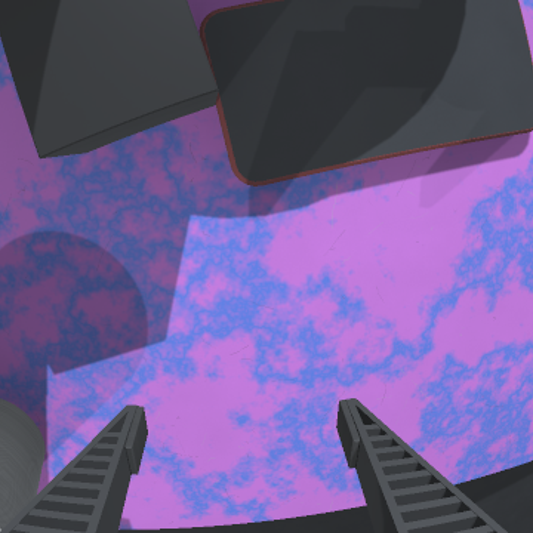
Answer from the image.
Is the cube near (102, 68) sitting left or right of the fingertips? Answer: Hmm, left.
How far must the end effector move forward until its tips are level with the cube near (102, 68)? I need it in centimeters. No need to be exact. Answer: 1 cm.
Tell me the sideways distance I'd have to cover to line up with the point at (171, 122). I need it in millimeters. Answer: From here, 28 mm to the left.
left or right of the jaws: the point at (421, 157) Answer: Right for the point at (421, 157).
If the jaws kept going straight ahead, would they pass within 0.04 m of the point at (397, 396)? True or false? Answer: false
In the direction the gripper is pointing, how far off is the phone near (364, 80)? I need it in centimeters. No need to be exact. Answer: Estimated 6 cm.
